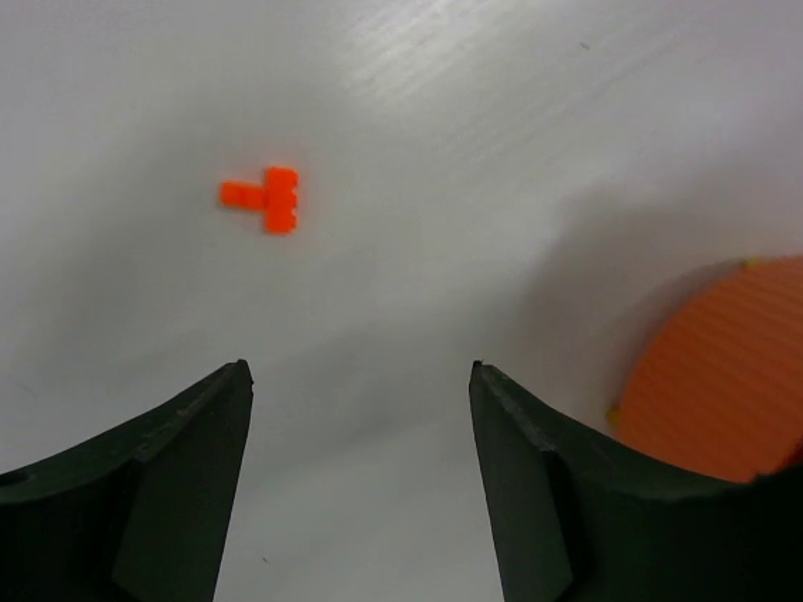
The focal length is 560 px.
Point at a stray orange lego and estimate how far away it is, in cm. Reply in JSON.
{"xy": [272, 199], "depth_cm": 20.3}
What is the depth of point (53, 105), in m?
0.189
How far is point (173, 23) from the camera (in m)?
0.185
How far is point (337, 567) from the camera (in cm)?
27.0
